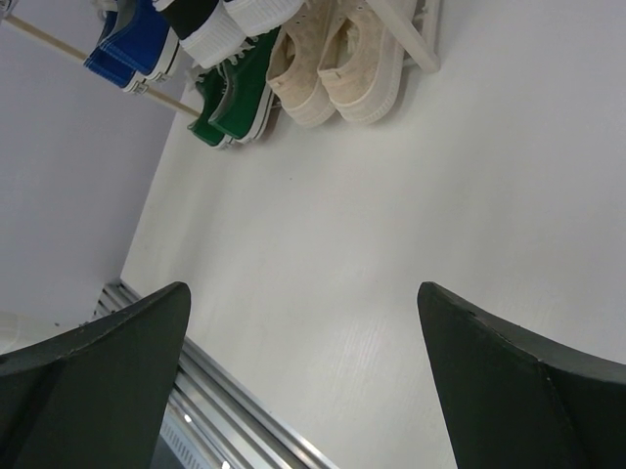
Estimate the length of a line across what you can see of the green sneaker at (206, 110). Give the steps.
Real size ≈ 11.9 cm
Opposite edges: (202, 75), (212, 146)
Size in pixels = √((212 − 202)² + (146 − 75)²) = 72 px
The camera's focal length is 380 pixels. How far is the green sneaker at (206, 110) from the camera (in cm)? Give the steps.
Distance = focal length × real size ÷ size in pixels = 380 × 11.9 ÷ 72 = 62.8 cm
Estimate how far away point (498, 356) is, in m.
0.087
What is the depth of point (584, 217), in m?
0.333
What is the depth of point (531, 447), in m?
0.075
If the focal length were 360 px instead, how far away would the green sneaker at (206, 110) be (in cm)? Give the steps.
Distance = focal length × real size ÷ size in pixels = 360 × 11.9 ÷ 72 = 59.5 cm
